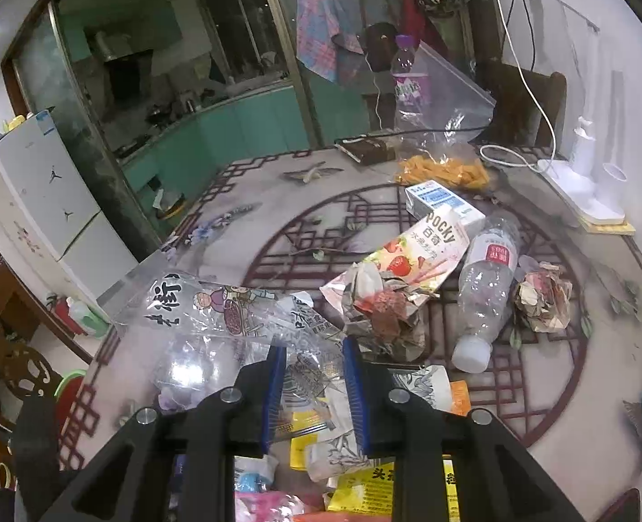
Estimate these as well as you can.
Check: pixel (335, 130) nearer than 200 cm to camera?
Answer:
yep
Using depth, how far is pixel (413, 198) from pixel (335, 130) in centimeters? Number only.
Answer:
88.1
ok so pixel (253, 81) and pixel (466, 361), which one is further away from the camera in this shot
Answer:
pixel (253, 81)
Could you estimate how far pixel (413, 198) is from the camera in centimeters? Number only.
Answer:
35.9
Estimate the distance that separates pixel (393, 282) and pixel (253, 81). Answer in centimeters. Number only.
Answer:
304.1
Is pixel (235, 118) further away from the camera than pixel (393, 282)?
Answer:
yep
